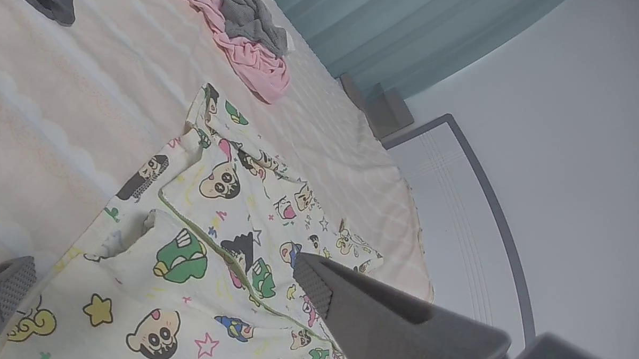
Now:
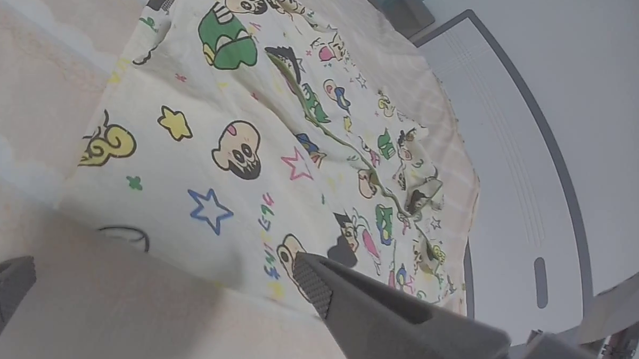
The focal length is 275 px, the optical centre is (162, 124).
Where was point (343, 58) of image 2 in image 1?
[307, 206]
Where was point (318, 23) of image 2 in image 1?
[289, 176]
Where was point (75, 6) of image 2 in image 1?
[54, 231]
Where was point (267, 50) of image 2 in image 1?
[222, 246]
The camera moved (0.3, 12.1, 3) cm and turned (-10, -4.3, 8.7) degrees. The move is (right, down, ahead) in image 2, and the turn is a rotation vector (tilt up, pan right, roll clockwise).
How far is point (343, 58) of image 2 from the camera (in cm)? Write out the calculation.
In image 1: (307, 206)
Lens distortion: too large to triangulate
Depth ≈ 36.6 cm
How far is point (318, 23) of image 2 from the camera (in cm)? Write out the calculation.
In image 1: (289, 176)
Lens distortion: too large to triangulate
Depth ≈ 33.8 cm
